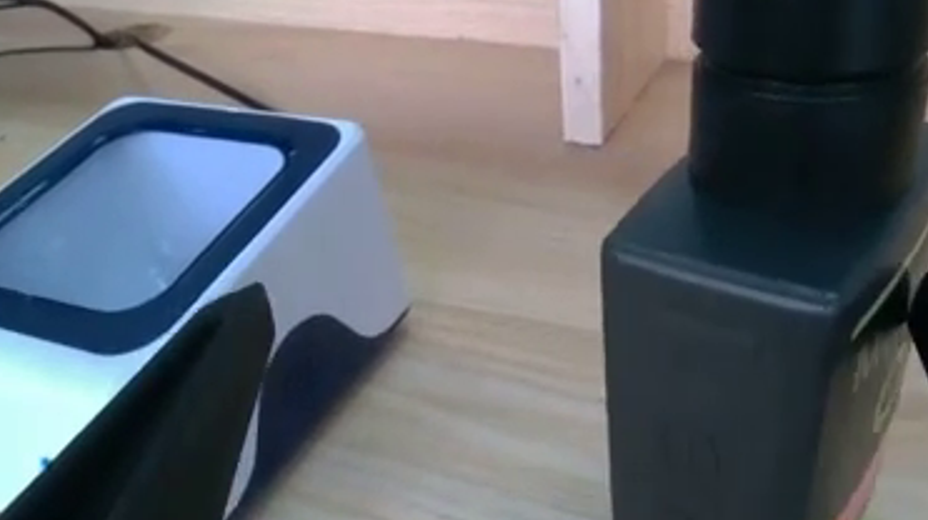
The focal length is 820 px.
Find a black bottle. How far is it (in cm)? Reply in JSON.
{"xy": [769, 251], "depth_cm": 10.4}
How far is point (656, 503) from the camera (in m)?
0.13
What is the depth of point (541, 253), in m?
0.29
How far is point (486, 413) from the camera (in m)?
0.23
